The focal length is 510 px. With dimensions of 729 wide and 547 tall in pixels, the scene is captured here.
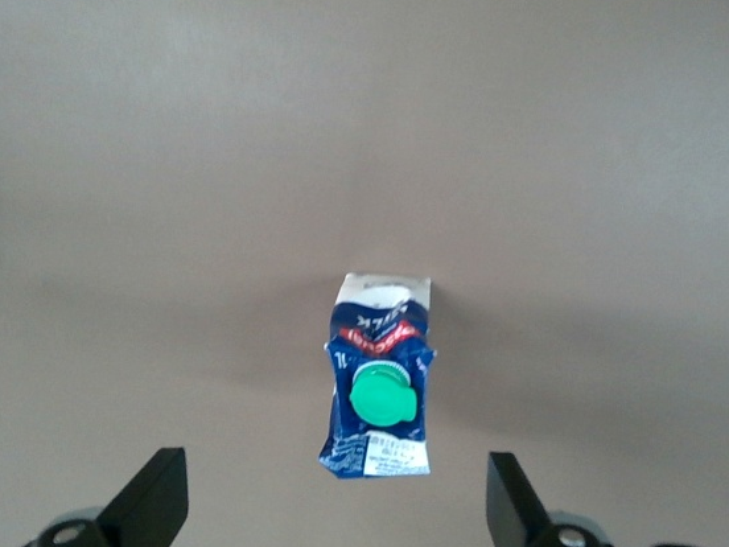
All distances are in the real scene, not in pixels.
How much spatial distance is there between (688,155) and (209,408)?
0.473m

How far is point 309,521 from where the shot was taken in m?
0.499

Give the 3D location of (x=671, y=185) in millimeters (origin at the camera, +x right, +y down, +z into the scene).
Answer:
(251, -72, 409)

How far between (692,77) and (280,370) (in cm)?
42.1

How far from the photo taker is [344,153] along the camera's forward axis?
429 mm

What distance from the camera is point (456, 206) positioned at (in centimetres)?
42.8

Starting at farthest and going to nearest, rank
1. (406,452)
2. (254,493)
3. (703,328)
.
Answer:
(254,493)
(703,328)
(406,452)

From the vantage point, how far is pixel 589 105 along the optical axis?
1.323 ft

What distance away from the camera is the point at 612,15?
0.389 m

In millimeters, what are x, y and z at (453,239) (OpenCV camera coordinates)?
(76, -29, 434)

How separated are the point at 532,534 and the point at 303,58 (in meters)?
0.394

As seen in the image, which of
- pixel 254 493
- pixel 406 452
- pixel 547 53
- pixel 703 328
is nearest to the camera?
pixel 406 452

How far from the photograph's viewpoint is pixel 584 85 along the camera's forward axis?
401 mm

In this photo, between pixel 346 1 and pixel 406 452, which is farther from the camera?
pixel 346 1

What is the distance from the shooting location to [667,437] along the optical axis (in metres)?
0.450

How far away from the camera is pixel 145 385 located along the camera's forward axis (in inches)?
19.15

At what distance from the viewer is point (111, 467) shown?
19.96 inches

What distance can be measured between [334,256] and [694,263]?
303 mm

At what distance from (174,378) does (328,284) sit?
17.4 centimetres

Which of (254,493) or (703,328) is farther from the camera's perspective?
(254,493)

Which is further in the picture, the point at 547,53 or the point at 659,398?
the point at 659,398

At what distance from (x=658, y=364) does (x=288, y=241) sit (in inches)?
13.41

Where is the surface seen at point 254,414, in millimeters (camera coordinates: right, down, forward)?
(-104, 133, 482)
